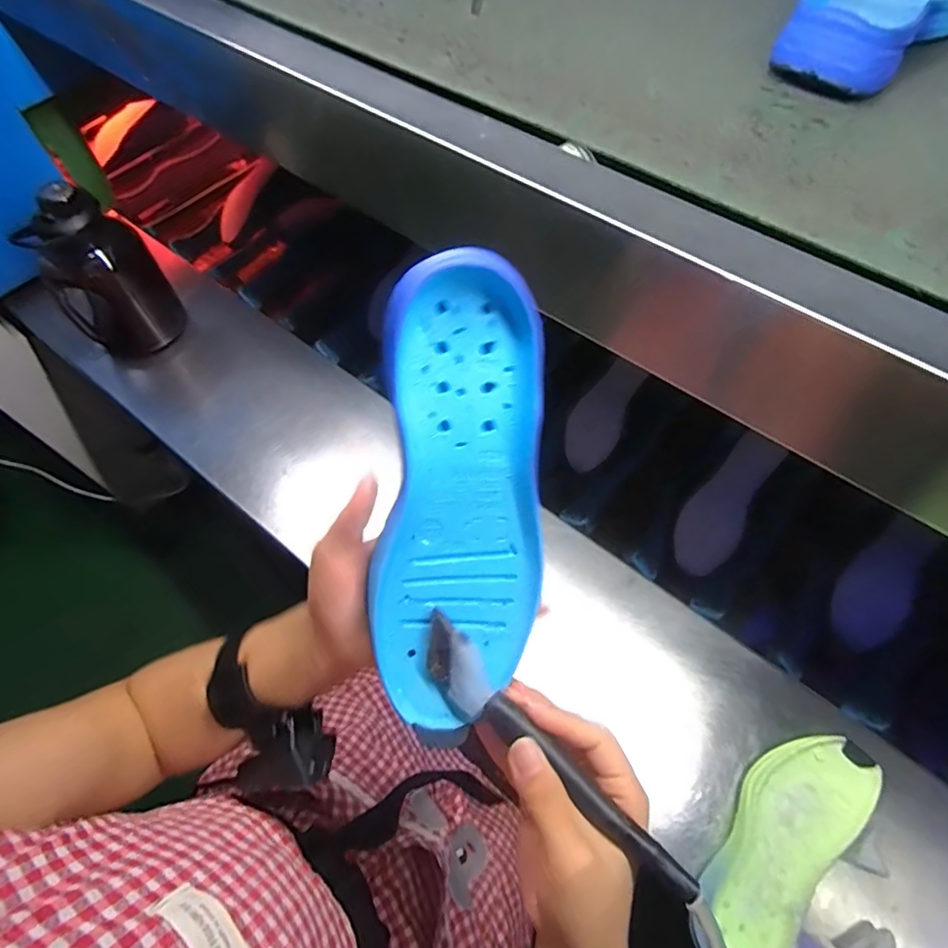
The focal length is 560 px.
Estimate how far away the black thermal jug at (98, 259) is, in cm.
76.3
